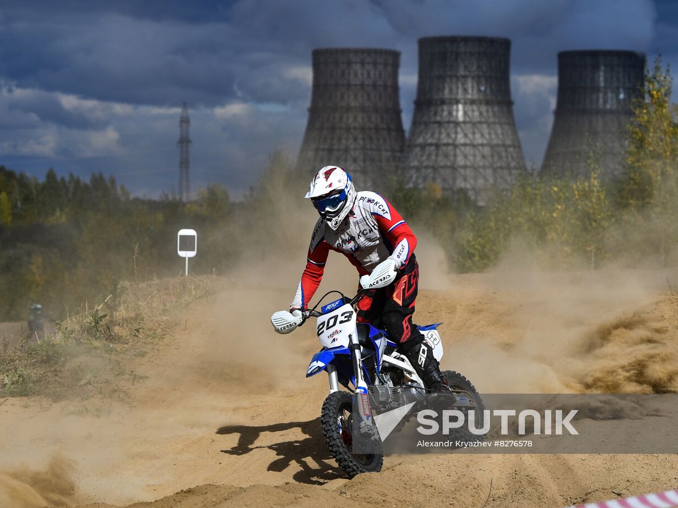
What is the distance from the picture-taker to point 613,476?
24.4 feet

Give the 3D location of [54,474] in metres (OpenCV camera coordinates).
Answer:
(-3.08, 2.40, 8.70)

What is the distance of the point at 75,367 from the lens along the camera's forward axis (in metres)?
12.2

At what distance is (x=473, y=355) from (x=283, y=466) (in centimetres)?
544

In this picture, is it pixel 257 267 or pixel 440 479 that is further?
pixel 257 267

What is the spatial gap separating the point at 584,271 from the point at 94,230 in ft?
181

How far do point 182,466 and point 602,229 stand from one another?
31482 millimetres

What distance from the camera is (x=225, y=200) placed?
6765cm

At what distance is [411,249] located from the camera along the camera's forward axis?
8.44 m

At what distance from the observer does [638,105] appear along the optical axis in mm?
38479

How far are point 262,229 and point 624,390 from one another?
26.6 m

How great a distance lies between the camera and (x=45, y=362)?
496 inches

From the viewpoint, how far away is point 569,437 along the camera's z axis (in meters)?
8.78

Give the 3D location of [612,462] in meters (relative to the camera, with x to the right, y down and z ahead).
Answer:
(2.63, 2.01, 7.82)

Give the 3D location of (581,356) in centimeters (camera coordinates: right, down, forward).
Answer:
(384, 162, 1287)

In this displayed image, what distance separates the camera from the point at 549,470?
25.6 feet

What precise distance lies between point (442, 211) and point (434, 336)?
70.3 m

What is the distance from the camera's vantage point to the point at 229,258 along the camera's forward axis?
127 ft

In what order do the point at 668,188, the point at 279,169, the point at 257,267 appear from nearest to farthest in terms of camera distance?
the point at 257,267, the point at 668,188, the point at 279,169

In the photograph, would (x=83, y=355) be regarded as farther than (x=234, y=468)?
Yes

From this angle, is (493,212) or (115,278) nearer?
(115,278)

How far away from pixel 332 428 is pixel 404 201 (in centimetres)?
5647

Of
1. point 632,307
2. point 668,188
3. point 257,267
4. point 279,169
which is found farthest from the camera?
point 279,169
